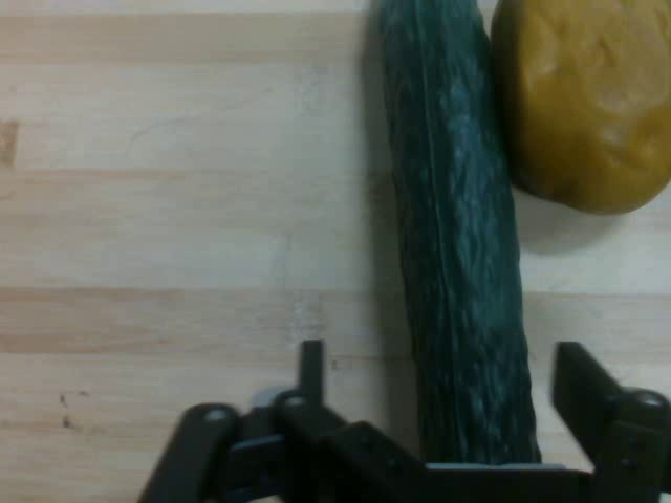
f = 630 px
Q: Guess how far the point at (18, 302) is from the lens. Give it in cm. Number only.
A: 23.0
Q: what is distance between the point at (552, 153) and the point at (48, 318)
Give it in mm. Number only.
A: 180
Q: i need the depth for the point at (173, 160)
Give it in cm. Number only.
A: 24.1
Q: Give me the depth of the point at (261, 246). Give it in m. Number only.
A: 0.231
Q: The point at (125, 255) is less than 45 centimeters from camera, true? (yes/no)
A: yes
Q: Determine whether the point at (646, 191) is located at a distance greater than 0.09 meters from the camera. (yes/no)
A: yes
